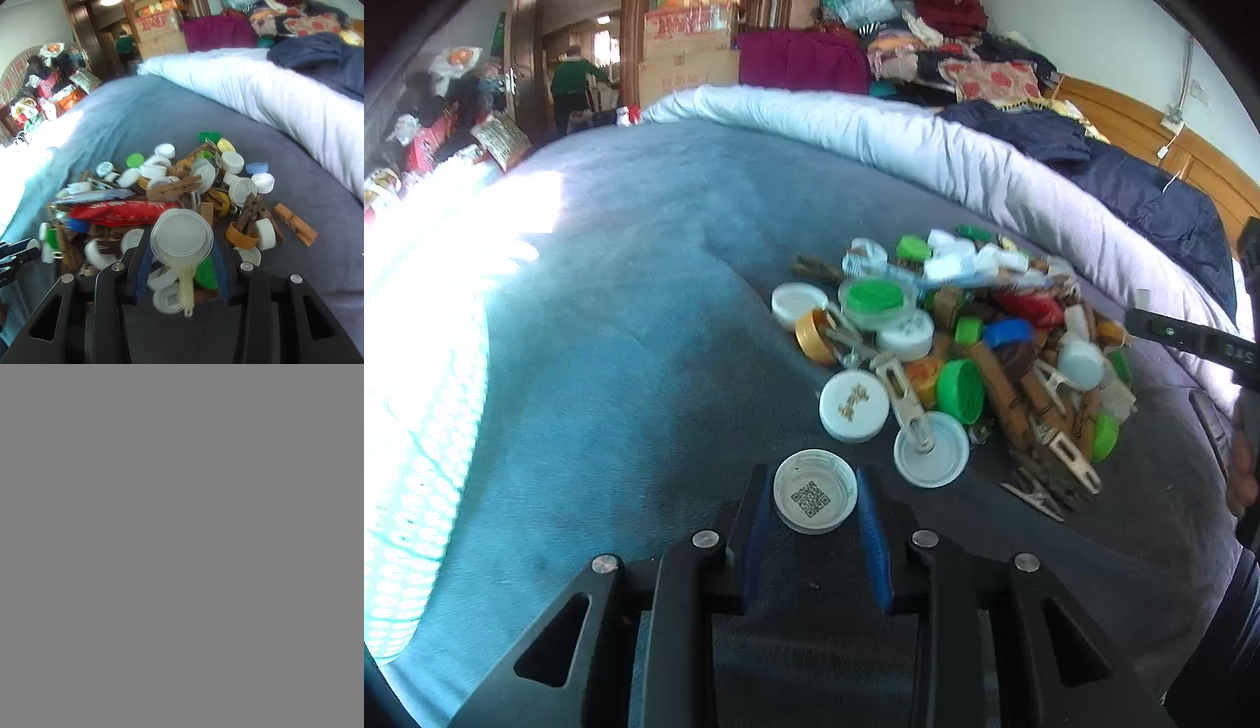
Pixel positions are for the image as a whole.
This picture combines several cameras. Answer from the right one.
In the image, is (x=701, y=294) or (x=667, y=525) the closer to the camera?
(x=667, y=525)

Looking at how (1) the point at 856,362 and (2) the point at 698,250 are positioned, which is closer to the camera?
(1) the point at 856,362

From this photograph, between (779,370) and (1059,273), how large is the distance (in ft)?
0.842

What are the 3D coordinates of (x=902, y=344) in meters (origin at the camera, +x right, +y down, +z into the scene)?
(0.043, -0.019, 0.160)

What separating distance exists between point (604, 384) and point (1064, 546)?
238mm

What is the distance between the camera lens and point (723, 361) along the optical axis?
0.164 m

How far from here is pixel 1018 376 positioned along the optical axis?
15.4 cm

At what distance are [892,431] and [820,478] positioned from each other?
0.154 feet

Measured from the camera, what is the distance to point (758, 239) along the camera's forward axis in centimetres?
25.8

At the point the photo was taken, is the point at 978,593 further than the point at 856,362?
No

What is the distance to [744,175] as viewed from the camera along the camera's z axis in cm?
37.0

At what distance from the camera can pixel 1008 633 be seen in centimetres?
4.9

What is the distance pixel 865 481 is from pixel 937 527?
46mm

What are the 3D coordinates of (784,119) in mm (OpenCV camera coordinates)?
(-54, -505, 512)

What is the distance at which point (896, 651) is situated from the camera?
0.292 feet

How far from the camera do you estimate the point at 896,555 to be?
0.240ft

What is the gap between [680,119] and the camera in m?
0.686
